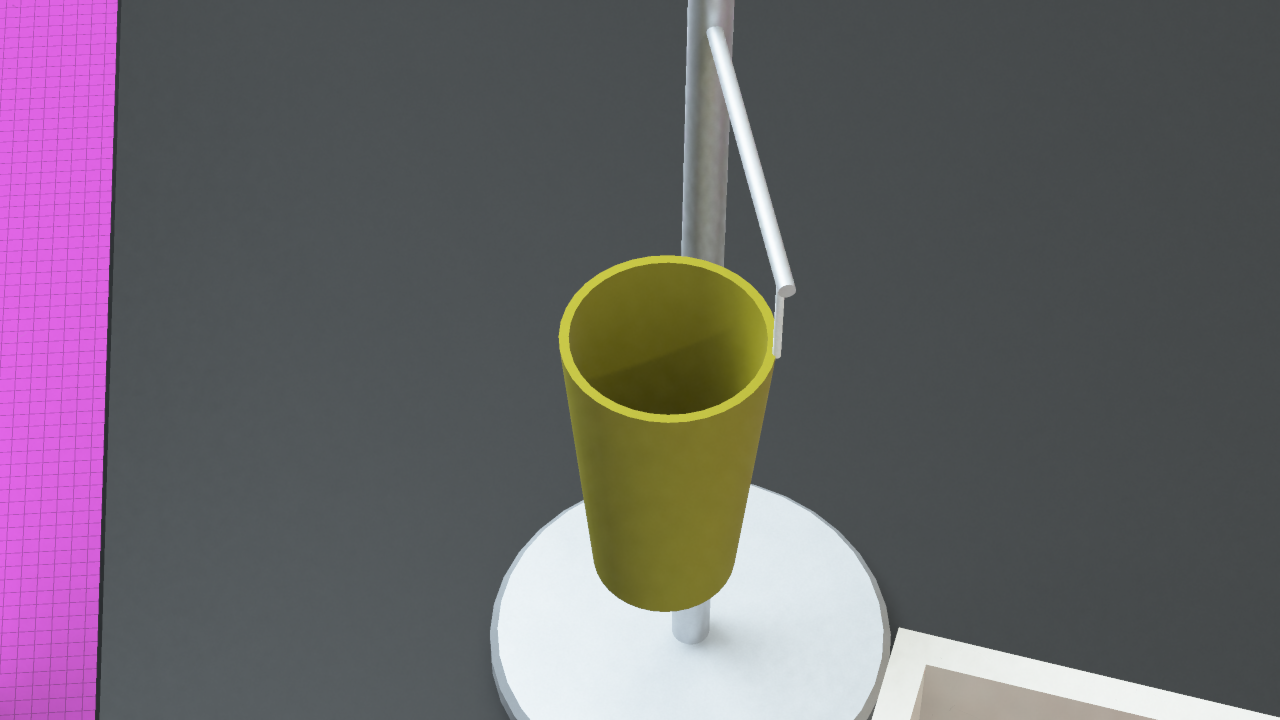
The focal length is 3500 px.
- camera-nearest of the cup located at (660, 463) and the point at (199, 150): cup located at (660, 463)
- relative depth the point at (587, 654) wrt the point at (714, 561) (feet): 0.8
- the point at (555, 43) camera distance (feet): 5.1
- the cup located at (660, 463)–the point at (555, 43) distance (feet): 1.8
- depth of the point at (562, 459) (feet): 4.6
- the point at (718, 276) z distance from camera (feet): 3.5
